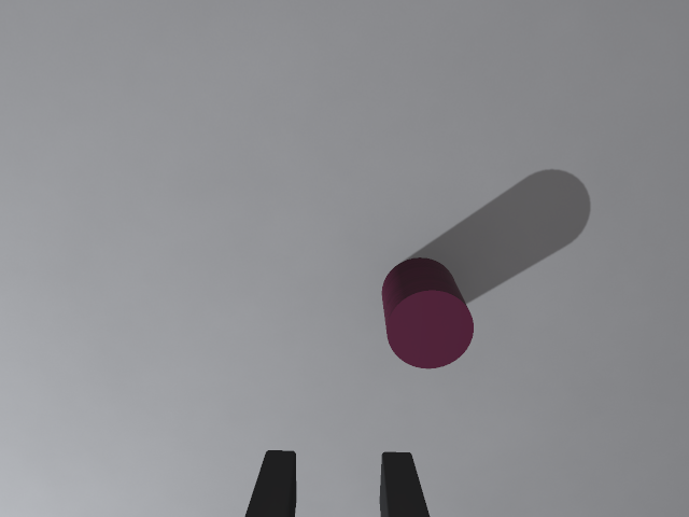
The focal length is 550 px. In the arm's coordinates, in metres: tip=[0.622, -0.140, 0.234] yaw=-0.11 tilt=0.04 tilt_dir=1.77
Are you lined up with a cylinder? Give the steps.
Cylinder: at (425, 313)
Going straight down, the gripper lands at: (346, 236)
Gap right in the image ~ 0.030 m
Gap up in the image ~ -0.019 m
Image right, in the arm's axes = (cos(yaw), sin(yaw)) = (cos(-0.11), sin(-0.11)) = (0.994, -0.110)
Image up, in the arm's axes = (-sin(yaw), cos(yaw)) = (0.110, 0.994)
Move = gap right * image right + gap up * image up = 0.030 * (0.994, -0.110) + (-0.019) * (0.110, 0.994) = (0.028, -0.022) m
Goal = tip + move = (0.622, -0.140) + (0.028, -0.022) = (0.650, -0.162) m
Length of the move = sqrt(0.028**2 + (-0.022)**2) = 0.036 m
Lined up (within 0.02 m)? 0.036 >= 0.02, so no
